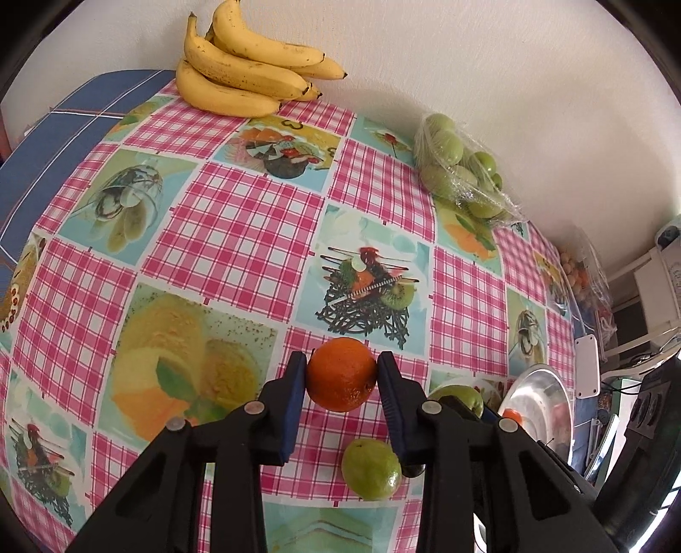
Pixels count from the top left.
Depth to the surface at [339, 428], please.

169 mm

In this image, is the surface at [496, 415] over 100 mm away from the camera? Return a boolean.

true

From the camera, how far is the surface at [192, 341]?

155 mm

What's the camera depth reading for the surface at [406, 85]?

275 mm

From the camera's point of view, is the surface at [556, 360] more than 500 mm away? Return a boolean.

false

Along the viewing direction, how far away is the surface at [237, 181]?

210 mm

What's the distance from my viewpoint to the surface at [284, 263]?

199 mm

